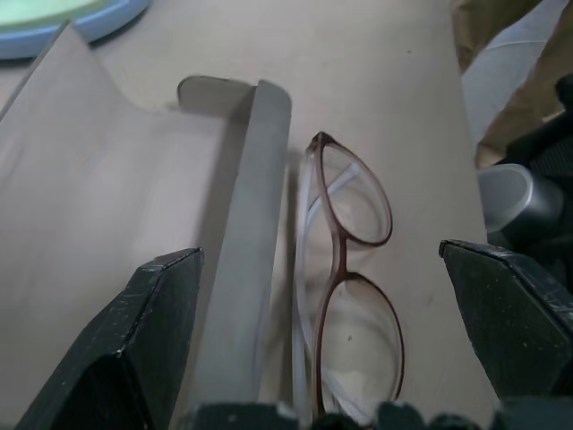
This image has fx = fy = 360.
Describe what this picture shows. A pair of brown-rimmed glasses with pale arms stands folded on a light table beside an open grey box-like container, between two dark gripper fingers.
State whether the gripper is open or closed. The gripper is open, with its two dark fingers spread wide apart.
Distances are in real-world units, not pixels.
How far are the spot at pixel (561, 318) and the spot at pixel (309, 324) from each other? 80 mm.
